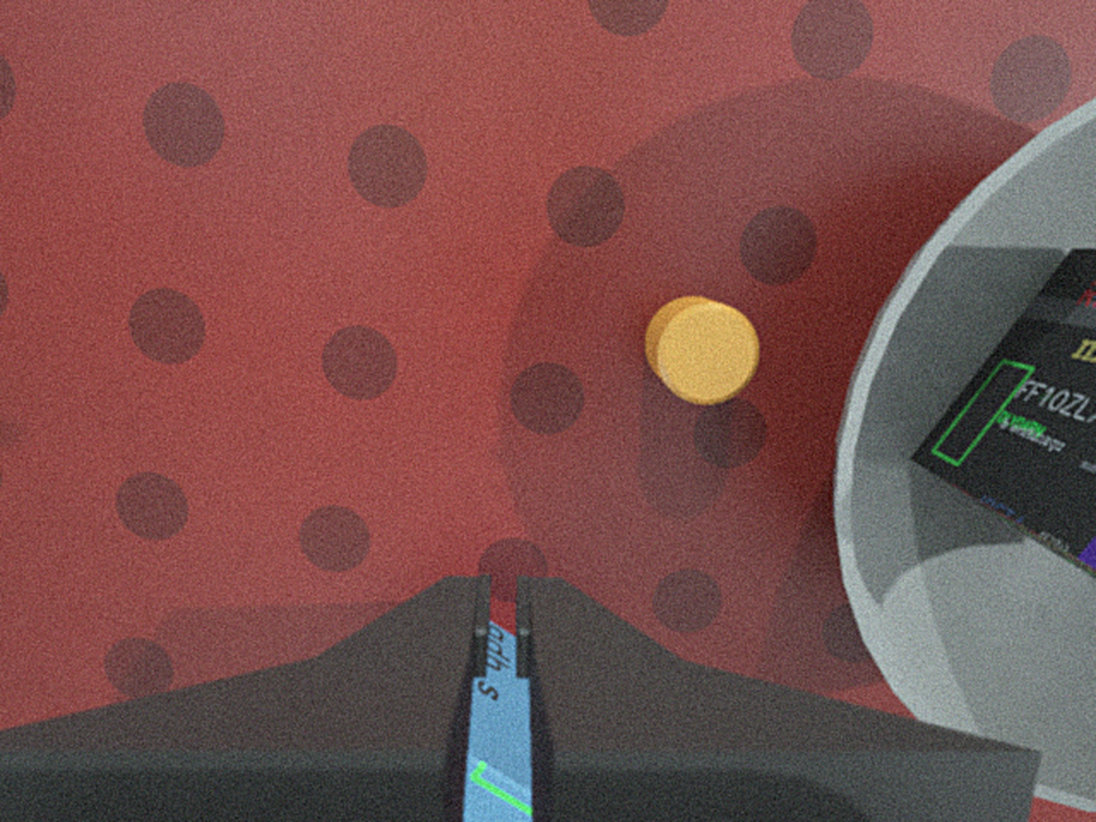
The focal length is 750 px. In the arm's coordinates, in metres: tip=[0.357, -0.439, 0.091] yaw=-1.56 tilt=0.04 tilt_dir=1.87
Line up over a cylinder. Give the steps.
Cylinder: at (702, 350)
Going straight down, the gripper lands at: (521, 426)
Error right in the picture ≈ 0.043 m
Error up in the picture ≈ 0.026 m
Picture right, in the arm's axes = (cos(yaw), sin(yaw)) = (cos(-1.56), sin(-1.56)) = (0.011, -1.000)
Picture up, in the arm's axes = (-sin(yaw), cos(yaw)) = (1.000, 0.011)
Move = error right × picture right + error up × picture up = 0.043 × (0.011, -1.000) + 0.026 × (1.000, 0.011) = (0.026, -0.043) m
Target = tip + move = (0.357, -0.439) + (0.026, -0.043) = (0.383, -0.482) m
Length of the move = √(0.026² + (-0.043)²) = 0.050 m
Lined up to begin with (within 0.02 m)? 0.050 ≥ 0.02, so no
